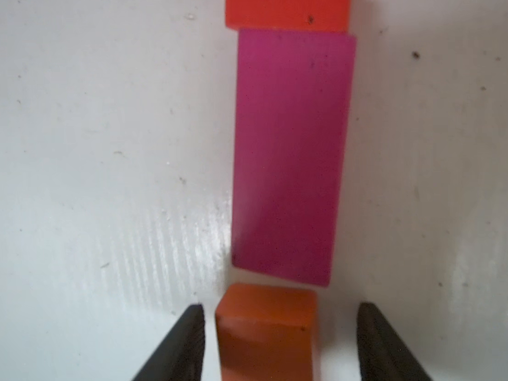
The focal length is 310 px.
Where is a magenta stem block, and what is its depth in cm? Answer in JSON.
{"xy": [289, 155], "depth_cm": 8.5}
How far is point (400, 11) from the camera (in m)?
0.081
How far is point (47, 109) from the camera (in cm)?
10.8
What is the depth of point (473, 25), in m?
0.078
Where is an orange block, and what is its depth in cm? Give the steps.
Position in the image: (265, 355)
Edge pixels: (219, 356), (318, 356)
Size in the image = 318 - 219 = 99 px
Actual size ≈ 3.0 cm
Distance = focal length · actual size / size in the image = 310 · 3.0 / 99 = 9.4 cm
